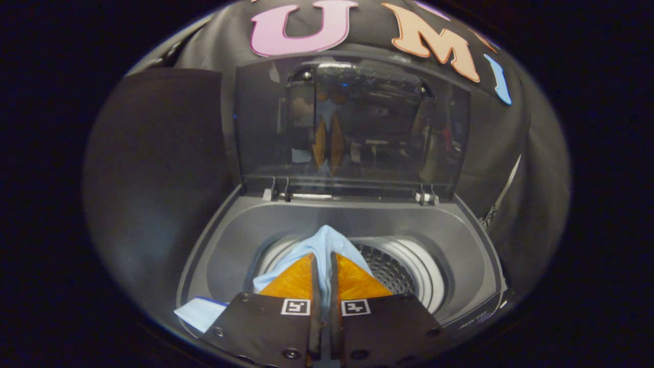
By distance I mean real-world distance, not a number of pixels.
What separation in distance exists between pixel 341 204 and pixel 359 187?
0.137 feet

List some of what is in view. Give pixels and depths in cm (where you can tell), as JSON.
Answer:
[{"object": "perforated metal drum", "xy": [391, 271], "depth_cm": 20.6}, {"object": "white strap", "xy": [510, 181]}, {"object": "grey washing machine", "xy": [230, 250], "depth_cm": 17.7}, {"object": "tinted transparent lid", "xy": [352, 122]}, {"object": "light blue garment", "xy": [323, 244]}]

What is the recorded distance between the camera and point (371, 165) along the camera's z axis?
0.234m

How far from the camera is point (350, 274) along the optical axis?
0.326 feet

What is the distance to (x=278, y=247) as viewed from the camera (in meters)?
0.243

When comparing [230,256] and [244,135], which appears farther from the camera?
[244,135]

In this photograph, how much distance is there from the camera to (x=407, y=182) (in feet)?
0.808

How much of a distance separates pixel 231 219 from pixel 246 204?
0.039m

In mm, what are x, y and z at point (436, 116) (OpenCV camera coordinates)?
(149, -121, 178)

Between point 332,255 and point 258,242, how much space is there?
0.151 meters

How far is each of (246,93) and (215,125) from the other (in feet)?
0.222

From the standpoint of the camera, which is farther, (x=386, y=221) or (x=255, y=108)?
(x=386, y=221)

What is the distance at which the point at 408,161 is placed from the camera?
22.5 centimetres

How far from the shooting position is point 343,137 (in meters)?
0.209

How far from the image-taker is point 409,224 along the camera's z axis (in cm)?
25.4

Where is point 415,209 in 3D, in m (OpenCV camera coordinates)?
(0.135, 0.034, 0.240)

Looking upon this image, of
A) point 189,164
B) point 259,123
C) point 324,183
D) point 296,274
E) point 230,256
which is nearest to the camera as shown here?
point 296,274

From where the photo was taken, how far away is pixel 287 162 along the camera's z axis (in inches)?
9.15
